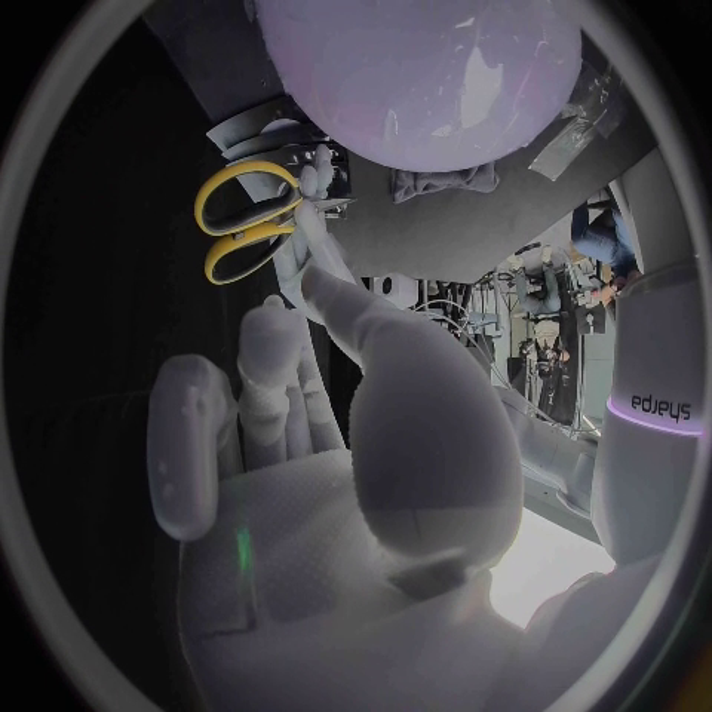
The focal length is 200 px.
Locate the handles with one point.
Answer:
(245, 223)

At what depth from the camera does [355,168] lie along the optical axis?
26.1 centimetres

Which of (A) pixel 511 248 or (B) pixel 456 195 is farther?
(A) pixel 511 248

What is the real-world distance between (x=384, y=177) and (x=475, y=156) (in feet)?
0.845

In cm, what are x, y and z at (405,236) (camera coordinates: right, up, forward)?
(12.7, 21.7, 41.7)

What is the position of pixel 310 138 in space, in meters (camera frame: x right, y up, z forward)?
(-0.051, 0.224, 0.197)

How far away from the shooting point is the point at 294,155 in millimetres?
214

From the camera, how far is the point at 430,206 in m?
0.318

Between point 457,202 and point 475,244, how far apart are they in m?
0.148

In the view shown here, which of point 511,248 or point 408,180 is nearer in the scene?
point 408,180

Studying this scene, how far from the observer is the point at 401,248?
0.464 m

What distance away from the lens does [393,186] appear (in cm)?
28.5

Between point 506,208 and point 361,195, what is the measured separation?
27.4 centimetres

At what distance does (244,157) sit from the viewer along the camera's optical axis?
20.2 cm

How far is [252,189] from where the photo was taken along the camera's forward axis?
10.19 inches

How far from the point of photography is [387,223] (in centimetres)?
38.2

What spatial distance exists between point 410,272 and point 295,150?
45.6 cm

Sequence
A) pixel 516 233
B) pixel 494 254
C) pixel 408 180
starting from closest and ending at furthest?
pixel 408 180
pixel 516 233
pixel 494 254
